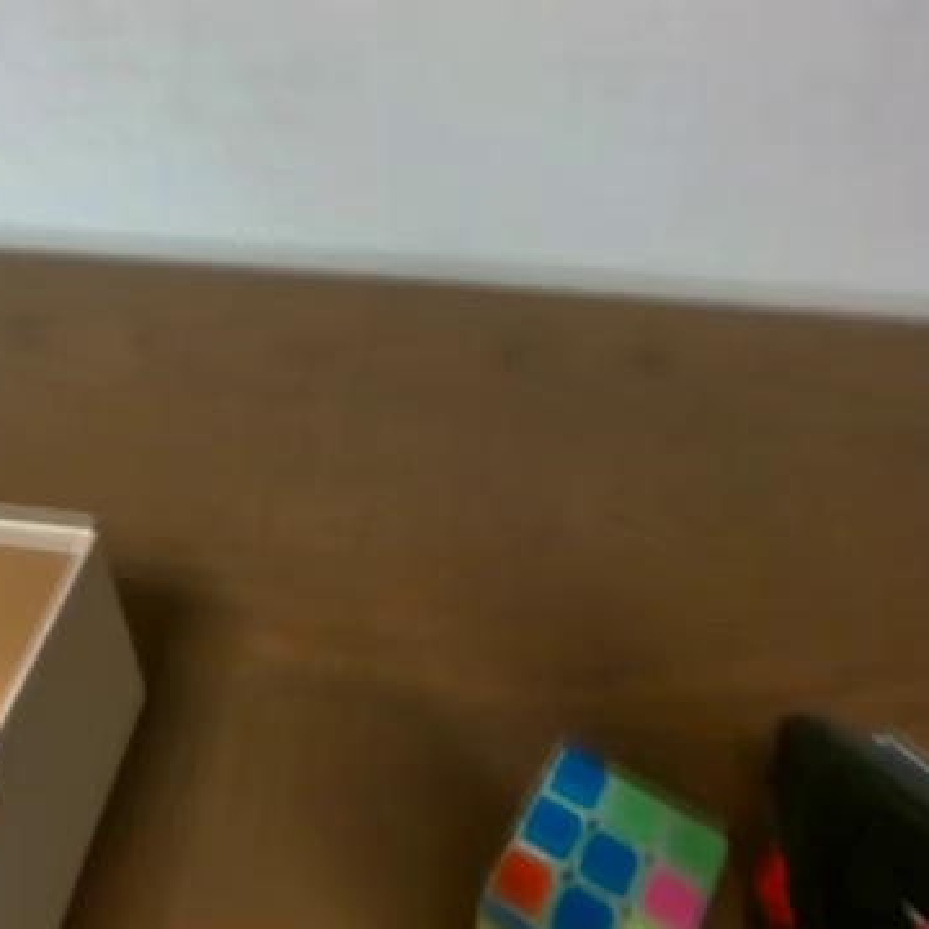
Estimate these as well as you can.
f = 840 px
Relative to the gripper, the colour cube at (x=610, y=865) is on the right.
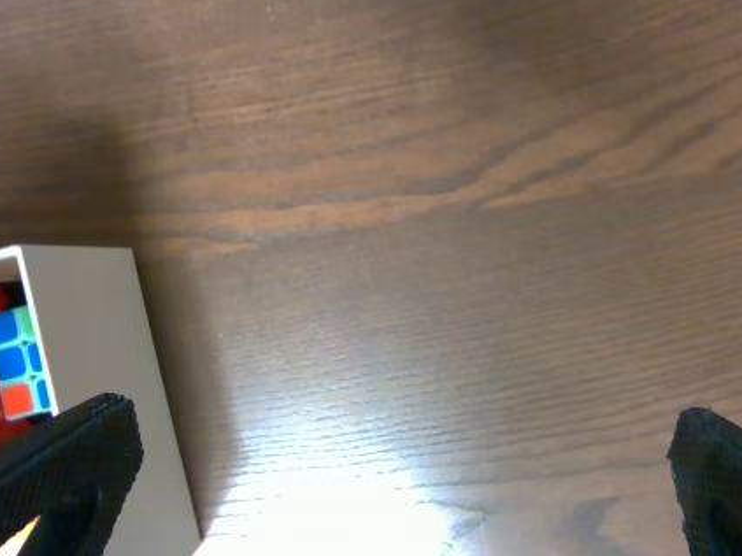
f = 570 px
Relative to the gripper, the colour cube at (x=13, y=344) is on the left.
